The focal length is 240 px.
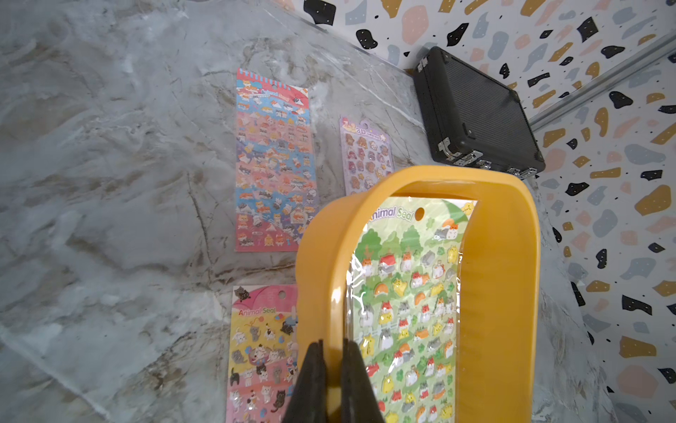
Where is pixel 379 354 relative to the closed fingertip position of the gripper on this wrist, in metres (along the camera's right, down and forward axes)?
(0.027, 0.024, 0.046)

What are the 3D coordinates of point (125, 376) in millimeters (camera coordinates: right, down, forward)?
(-151, 106, 171)

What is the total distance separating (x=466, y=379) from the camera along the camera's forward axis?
0.185 meters

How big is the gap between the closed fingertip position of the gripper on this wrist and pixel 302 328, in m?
0.022

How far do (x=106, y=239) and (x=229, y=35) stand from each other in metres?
0.262

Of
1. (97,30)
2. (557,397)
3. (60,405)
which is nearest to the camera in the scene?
(60,405)

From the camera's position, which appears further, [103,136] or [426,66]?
[426,66]

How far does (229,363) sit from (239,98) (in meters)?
0.261

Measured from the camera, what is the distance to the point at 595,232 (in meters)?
0.573

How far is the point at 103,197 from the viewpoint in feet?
0.638

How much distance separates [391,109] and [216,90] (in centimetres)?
27.9

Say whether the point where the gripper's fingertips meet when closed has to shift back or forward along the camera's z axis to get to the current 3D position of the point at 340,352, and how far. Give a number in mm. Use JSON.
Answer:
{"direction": "back", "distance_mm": 18}

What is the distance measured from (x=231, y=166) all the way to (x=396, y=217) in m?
0.194

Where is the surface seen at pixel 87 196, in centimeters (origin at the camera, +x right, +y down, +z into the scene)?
(-19.8, -1.8, 19.0)

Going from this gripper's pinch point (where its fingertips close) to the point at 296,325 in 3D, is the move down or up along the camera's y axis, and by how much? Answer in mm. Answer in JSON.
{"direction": "down", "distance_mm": 48}

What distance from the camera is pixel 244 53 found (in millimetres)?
303

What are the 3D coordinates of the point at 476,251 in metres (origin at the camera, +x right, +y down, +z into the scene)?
(0.104, 0.021, 0.174)

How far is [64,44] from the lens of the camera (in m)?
0.214

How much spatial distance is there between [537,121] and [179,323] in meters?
0.915

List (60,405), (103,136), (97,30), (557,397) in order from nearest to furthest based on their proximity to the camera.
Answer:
(60,405)
(103,136)
(97,30)
(557,397)

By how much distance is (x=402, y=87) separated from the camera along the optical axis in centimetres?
45.2

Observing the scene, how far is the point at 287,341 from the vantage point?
228mm

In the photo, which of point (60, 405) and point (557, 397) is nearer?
point (60, 405)

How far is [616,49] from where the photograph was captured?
516 millimetres

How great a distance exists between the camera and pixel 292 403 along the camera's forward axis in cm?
6.5

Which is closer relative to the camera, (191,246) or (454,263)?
(454,263)

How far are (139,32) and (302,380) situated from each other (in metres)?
0.347
